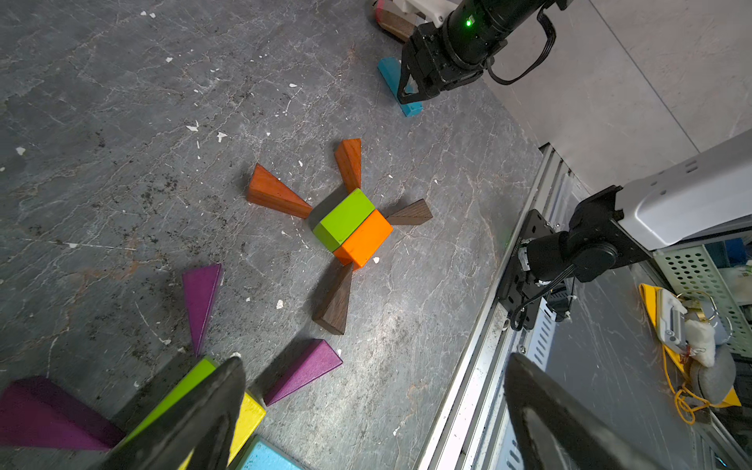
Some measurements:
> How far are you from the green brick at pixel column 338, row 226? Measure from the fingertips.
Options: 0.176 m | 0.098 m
0.176 m
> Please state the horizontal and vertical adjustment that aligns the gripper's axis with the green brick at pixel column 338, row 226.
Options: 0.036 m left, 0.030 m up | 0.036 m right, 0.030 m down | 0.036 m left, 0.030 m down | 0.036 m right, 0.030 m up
0.036 m left, 0.030 m down
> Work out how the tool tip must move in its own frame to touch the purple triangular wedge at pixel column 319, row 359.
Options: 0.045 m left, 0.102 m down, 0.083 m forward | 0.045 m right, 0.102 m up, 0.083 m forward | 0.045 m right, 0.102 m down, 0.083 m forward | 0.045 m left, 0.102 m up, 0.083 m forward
0.045 m left, 0.102 m down, 0.083 m forward
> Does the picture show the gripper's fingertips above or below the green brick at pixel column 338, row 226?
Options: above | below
below
